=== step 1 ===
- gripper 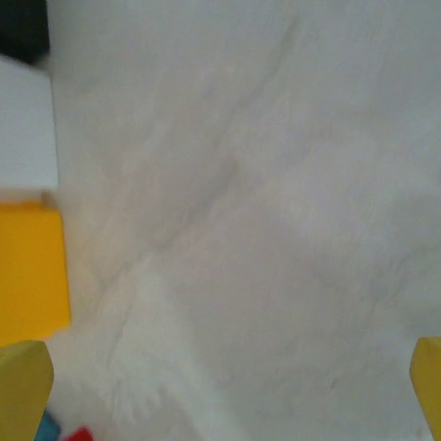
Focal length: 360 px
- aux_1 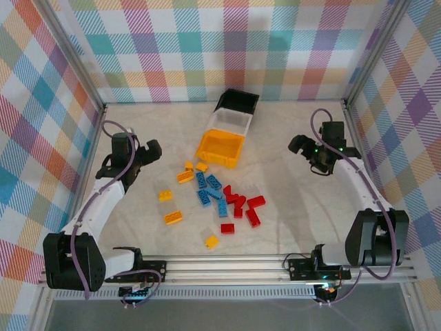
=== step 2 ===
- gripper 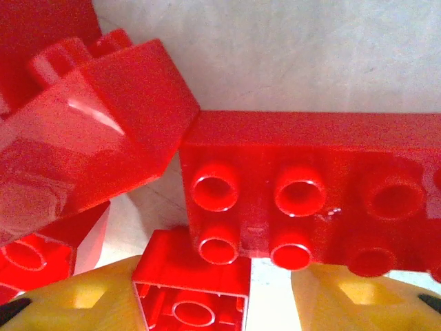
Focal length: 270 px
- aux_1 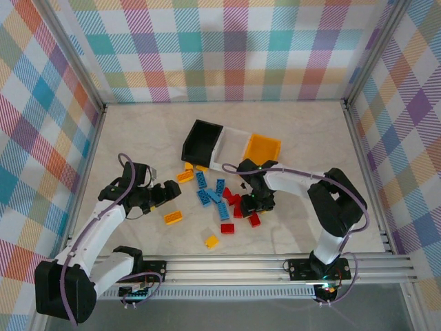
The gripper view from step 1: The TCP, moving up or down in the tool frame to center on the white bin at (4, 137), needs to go 0.9 cm up.
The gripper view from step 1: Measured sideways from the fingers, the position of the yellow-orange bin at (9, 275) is 16.2 cm to the left.
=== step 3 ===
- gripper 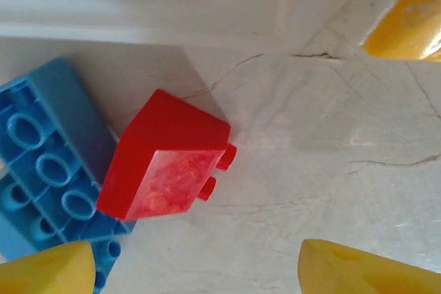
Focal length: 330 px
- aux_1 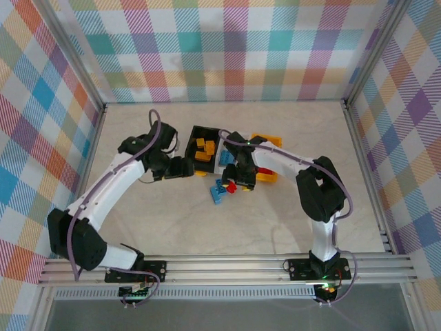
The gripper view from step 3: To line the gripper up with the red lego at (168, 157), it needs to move 0.7 cm to the left.
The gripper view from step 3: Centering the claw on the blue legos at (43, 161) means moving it 5.2 cm to the left and 1.4 cm up.
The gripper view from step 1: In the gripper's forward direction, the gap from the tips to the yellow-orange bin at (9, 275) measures 15.3 cm.
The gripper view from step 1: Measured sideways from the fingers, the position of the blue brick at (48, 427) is 15.4 cm to the left.
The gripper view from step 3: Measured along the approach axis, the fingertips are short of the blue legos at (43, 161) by 2.9 cm.
